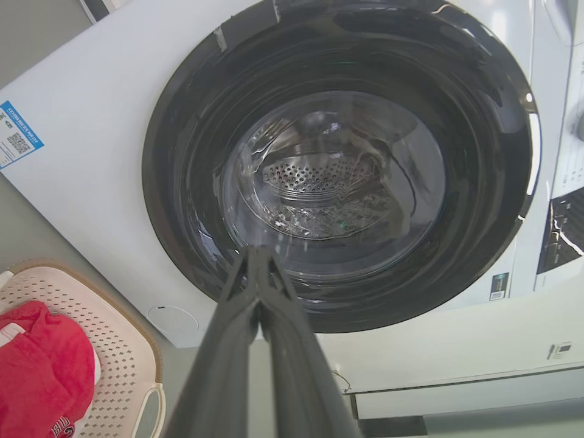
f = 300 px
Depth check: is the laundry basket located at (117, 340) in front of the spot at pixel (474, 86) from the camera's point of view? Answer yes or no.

No.

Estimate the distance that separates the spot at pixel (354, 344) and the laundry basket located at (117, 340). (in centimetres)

119.2 cm.

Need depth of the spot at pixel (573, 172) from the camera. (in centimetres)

40.9 cm.

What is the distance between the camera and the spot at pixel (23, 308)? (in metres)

0.363 m.

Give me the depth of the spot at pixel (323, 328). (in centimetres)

52.9 cm.

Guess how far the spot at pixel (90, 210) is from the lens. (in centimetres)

43.6 cm.

